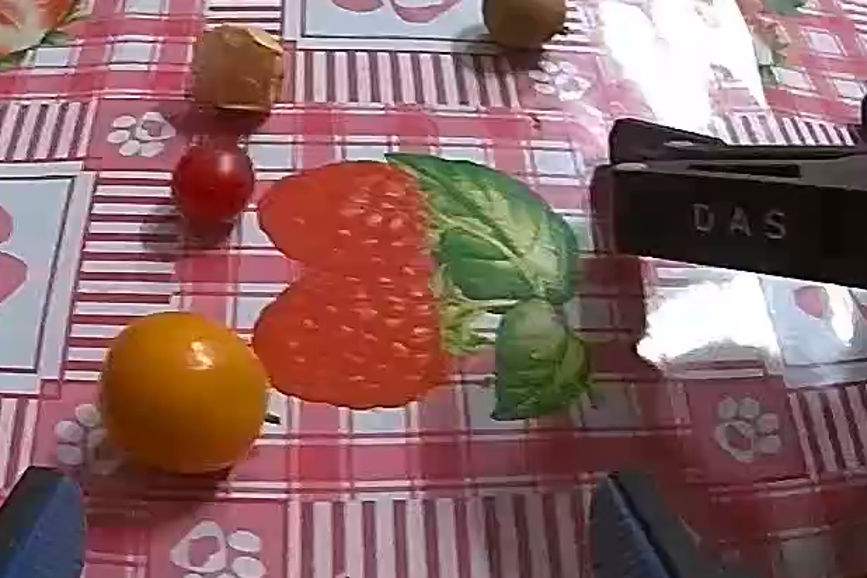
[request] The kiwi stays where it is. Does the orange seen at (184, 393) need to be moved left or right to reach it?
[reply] right
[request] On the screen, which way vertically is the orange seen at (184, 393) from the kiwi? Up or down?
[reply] down
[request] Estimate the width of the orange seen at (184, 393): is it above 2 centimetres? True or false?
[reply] true
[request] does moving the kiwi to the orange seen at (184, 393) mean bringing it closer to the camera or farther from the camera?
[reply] closer
